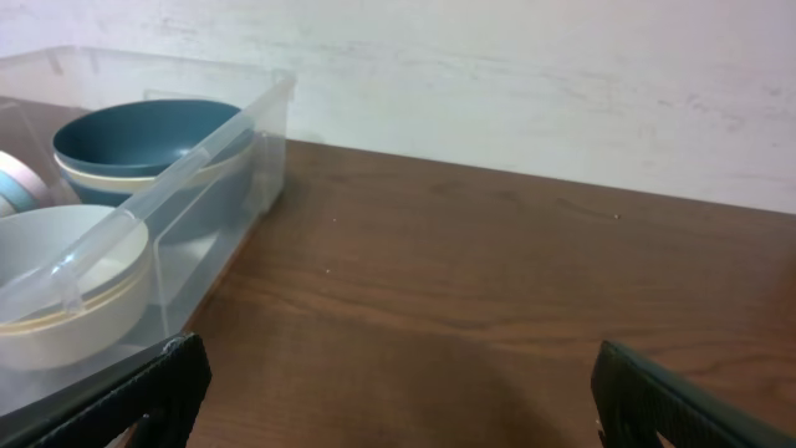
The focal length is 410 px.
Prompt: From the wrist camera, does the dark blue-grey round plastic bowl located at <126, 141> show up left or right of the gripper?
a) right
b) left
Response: b) left

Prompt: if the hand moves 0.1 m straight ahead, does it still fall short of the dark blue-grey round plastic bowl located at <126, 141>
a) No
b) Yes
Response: b) Yes

